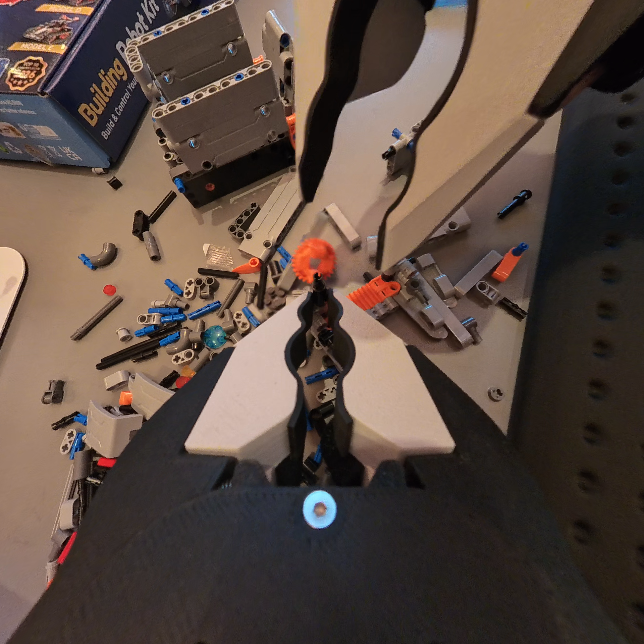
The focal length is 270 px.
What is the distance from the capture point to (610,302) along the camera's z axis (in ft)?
0.474

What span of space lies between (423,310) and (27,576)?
28.3cm

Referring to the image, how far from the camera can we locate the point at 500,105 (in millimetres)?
62

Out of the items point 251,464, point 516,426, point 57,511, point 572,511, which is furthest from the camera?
point 57,511

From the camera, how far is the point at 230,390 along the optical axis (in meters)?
0.078

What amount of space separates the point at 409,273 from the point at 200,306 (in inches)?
5.70

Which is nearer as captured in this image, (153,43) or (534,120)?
(534,120)

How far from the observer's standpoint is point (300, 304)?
11.9cm

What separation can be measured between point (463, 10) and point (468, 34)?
11.66 inches

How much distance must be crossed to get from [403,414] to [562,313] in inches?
5.49

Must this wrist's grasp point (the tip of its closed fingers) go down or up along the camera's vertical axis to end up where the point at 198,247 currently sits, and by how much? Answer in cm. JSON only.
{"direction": "up", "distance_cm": 4.2}

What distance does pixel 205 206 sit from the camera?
0.218 m

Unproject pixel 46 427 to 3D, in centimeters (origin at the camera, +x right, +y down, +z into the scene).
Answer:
(-18.6, 7.1, 18.2)

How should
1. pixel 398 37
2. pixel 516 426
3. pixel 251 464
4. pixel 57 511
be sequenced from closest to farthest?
pixel 251 464
pixel 398 37
pixel 516 426
pixel 57 511

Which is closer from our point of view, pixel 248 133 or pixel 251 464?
pixel 251 464

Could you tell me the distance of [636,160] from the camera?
0.538 feet

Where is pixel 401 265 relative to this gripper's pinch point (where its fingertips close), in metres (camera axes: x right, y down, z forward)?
(0.050, -0.021, 0.021)

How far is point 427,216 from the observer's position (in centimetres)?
8.7

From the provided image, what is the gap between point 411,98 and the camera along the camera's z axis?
0.731 ft

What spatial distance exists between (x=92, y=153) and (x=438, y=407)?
0.311 m

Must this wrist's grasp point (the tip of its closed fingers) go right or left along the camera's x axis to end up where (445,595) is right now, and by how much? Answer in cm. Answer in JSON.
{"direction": "right", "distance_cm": 1.8}

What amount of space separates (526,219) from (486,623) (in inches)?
8.53

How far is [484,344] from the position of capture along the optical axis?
0.165m

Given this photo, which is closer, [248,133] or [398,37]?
[398,37]

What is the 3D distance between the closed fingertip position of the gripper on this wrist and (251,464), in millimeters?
105

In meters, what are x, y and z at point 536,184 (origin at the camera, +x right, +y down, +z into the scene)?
(0.150, -0.096, 0.189)

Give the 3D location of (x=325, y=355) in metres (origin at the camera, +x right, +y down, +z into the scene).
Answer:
(0.002, 0.021, 0.169)
